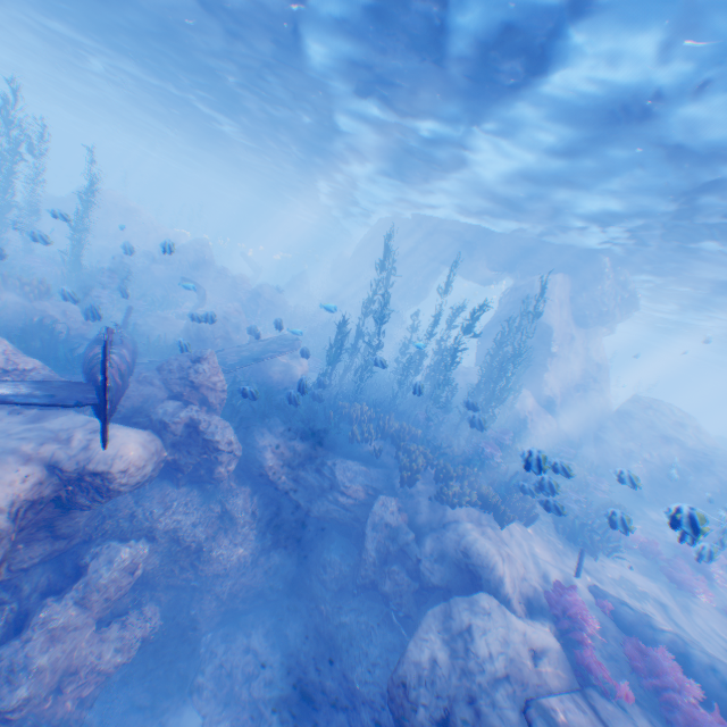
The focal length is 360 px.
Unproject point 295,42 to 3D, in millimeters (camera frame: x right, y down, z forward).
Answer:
(-2398, -11387, 12898)

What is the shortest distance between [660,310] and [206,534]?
3828 cm

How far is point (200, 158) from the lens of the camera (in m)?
42.8

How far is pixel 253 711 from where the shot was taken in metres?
9.92

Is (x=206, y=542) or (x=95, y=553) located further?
(x=206, y=542)

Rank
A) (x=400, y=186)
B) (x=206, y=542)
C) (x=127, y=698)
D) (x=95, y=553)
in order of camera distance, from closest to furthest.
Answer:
1. (x=95, y=553)
2. (x=206, y=542)
3. (x=127, y=698)
4. (x=400, y=186)

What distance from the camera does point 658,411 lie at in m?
21.4

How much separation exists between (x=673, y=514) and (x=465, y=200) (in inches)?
818

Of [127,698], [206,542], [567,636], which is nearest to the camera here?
[567,636]

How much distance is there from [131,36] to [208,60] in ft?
14.2

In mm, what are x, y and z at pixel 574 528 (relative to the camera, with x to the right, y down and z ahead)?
(7328, 5748, 12641)

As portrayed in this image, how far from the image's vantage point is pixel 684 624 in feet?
34.6

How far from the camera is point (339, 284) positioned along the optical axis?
4228 centimetres

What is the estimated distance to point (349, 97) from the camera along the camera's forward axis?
50.2 ft

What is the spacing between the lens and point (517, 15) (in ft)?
28.0

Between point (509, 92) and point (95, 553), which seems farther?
point (509, 92)

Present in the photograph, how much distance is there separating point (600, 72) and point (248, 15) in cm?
1134

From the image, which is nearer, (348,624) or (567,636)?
(567,636)

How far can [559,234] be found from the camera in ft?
72.9

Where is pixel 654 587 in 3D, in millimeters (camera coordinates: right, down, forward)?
(9519, 7329, 11875)

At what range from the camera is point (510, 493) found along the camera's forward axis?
42.0ft

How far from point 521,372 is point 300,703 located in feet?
52.1

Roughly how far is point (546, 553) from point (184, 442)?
436 inches
